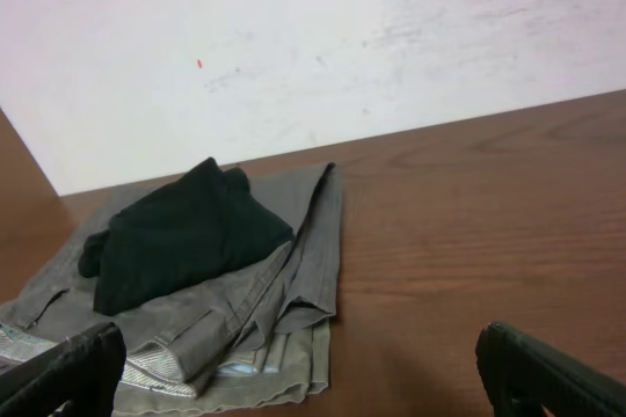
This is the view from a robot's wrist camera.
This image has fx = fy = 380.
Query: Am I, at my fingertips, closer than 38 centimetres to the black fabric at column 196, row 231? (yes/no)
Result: Yes.
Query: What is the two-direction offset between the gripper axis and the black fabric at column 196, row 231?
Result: 9.5 centimetres left, 9.3 centimetres down.
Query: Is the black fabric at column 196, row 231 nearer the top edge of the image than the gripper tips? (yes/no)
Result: Yes.
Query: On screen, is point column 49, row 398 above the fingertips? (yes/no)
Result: No.
